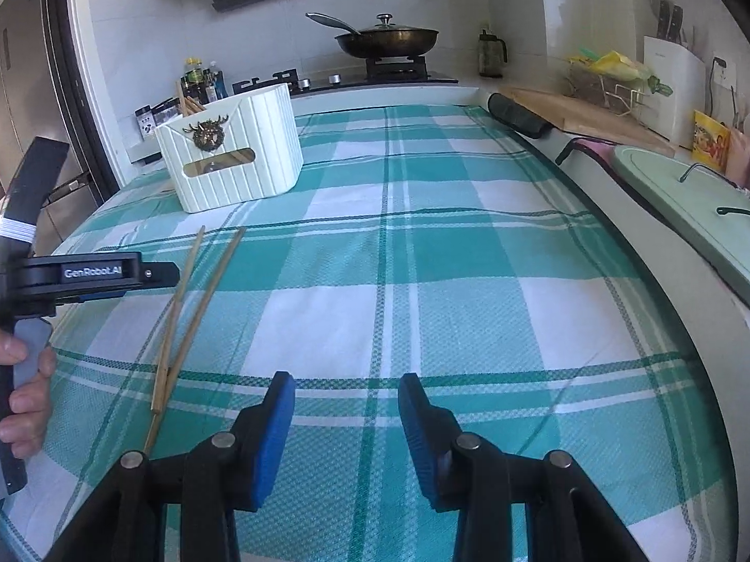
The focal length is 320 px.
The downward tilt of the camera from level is 41 deg.
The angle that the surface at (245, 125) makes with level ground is 90 deg.
